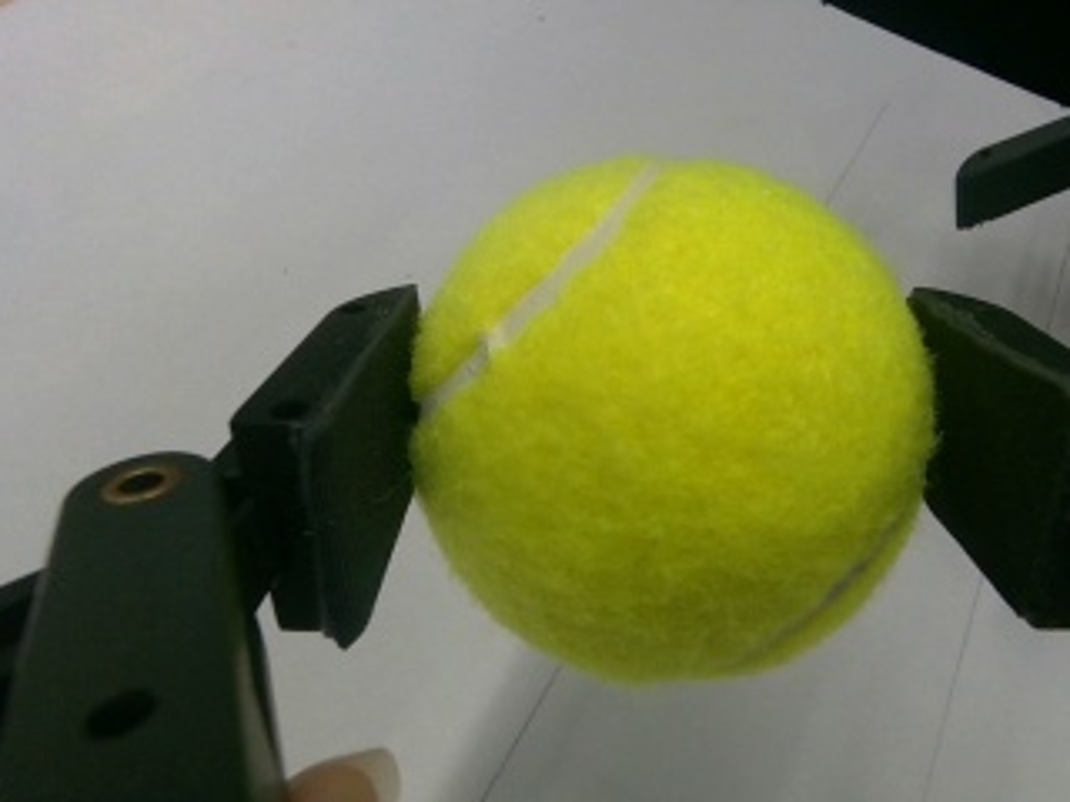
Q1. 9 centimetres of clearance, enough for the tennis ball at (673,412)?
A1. yes

